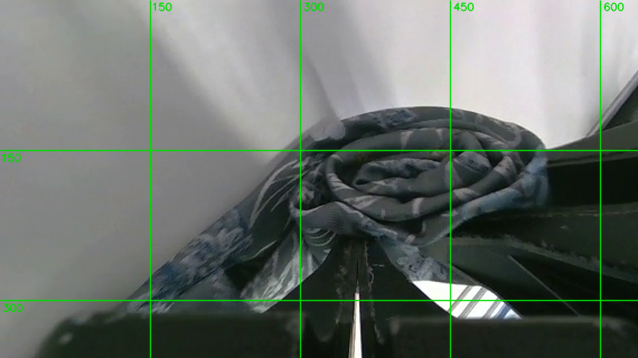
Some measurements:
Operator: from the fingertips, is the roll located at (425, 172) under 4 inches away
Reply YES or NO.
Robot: YES.
